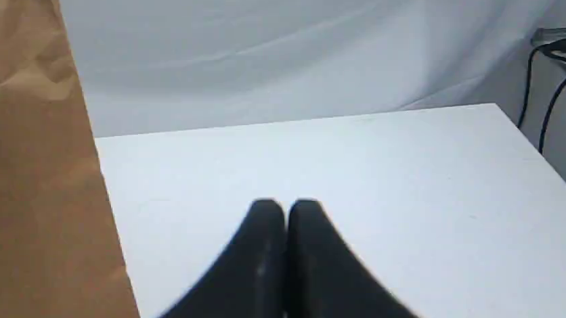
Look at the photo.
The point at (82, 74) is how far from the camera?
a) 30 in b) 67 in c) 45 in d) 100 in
c
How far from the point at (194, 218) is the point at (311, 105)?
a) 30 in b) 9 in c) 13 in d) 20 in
a
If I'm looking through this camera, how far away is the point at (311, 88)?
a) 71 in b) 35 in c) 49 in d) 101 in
c
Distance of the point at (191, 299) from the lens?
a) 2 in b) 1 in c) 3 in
c
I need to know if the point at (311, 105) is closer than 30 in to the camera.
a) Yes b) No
b
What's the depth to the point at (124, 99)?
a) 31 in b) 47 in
b
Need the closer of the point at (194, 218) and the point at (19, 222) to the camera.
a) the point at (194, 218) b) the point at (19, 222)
b
